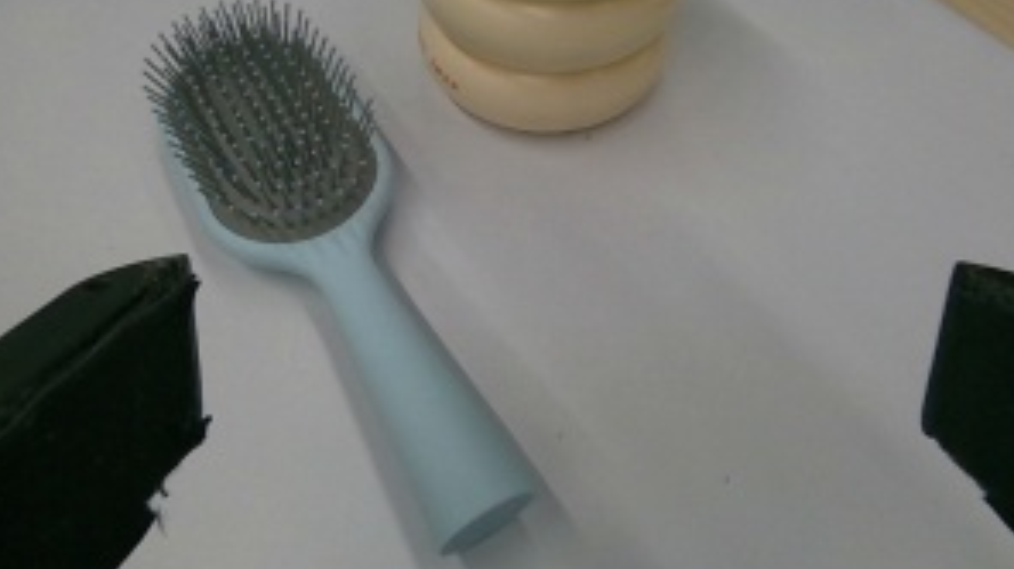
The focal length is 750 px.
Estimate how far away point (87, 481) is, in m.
0.067
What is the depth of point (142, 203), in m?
0.283
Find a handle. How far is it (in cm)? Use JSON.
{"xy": [464, 461], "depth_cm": 20.1}
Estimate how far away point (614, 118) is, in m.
0.309
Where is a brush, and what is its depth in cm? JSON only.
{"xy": [265, 121], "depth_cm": 27.0}
